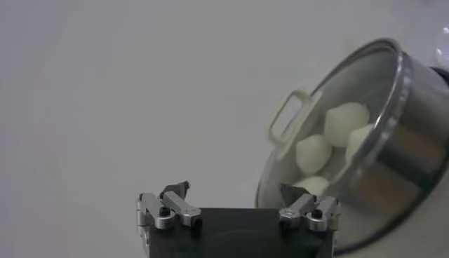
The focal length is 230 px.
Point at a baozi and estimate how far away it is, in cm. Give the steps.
Position in the image: (343, 119)
Edge pixels: (326, 139), (361, 103)
Span in pixels = √((361 − 326)² + (139 − 103)²) = 50 px
Physical span ≈ 8.5 cm
Distance = focal length × physical span ÷ span in pixels = 230 × 8.5 ÷ 50 = 39.1 cm
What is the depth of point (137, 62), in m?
0.674
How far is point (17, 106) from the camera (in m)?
0.664
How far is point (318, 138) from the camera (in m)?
0.440
